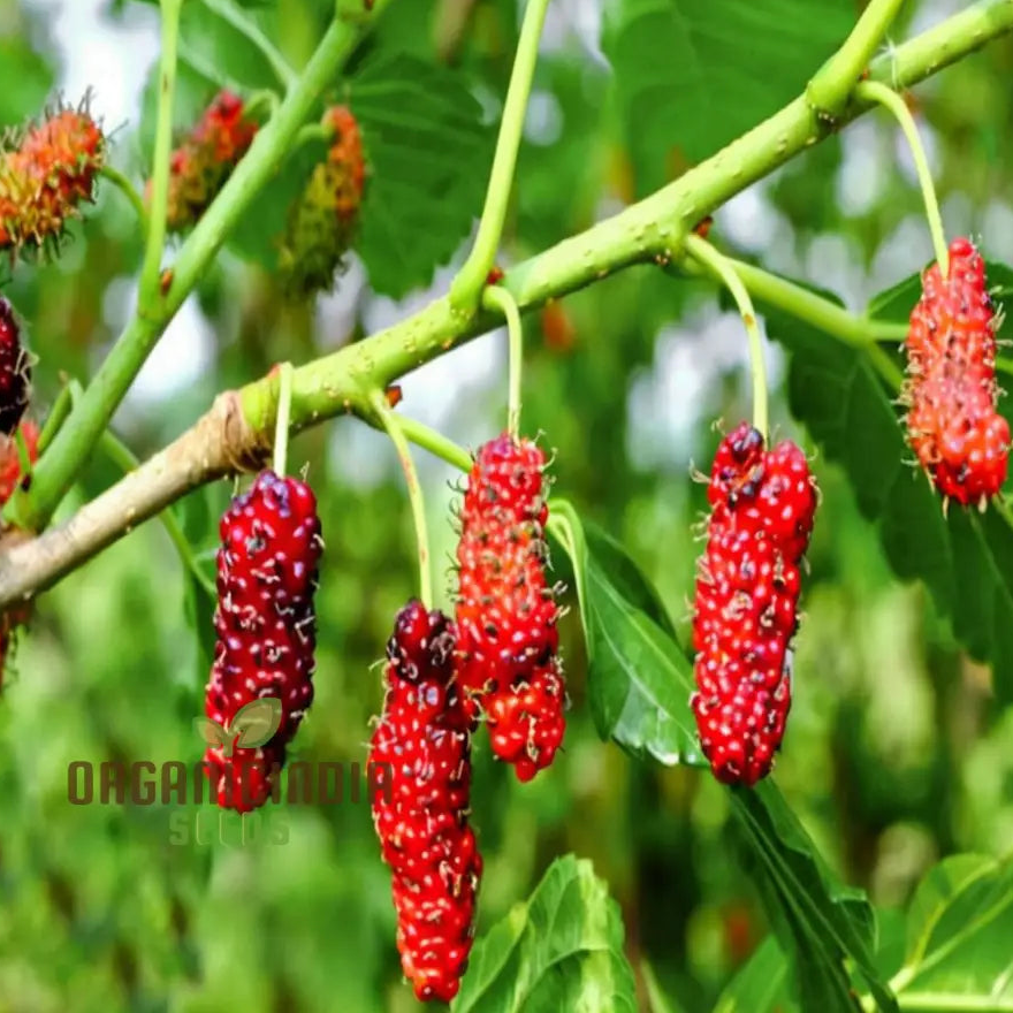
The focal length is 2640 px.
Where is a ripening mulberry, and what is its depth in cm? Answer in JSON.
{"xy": [427, 804], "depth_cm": 23.9}
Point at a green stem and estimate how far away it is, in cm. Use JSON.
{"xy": [510, 121], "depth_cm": 25.0}
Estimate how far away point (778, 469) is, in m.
0.237
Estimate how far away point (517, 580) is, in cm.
23.4
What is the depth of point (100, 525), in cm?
26.6
